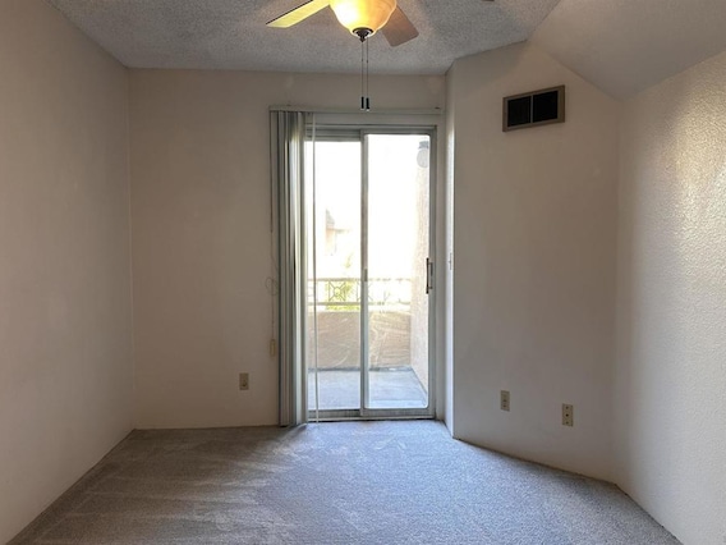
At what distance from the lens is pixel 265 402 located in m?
3.58

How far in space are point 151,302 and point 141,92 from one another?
145 centimetres

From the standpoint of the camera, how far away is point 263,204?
139 inches

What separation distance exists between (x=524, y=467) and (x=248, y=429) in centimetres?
188

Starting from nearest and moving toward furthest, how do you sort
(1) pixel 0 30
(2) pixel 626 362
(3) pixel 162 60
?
1. (1) pixel 0 30
2. (2) pixel 626 362
3. (3) pixel 162 60

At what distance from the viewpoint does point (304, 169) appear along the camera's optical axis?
3.51 m

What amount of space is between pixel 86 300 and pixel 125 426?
3.39 feet

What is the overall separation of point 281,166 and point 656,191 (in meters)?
2.31

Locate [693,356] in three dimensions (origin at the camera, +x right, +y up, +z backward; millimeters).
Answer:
(1394, -353, -2033)

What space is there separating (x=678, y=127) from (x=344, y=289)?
2307 mm

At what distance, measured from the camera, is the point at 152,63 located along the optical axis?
3.33m

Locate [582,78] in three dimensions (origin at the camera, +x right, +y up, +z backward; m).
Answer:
(1.22, 1.08, -2.70)

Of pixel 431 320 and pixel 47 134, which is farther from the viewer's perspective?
pixel 431 320

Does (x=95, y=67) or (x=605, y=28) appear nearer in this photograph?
(x=605, y=28)

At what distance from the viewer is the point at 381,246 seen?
367 cm

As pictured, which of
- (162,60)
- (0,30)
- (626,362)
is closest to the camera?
(0,30)

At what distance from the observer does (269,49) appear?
10.1 feet

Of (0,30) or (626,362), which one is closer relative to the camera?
(0,30)

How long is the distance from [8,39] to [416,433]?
10.2 ft

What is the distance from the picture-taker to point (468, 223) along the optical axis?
123 inches

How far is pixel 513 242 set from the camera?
2.98 meters

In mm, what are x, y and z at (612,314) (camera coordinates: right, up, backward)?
(1379, -229, -2673)

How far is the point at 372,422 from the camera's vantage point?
3611mm
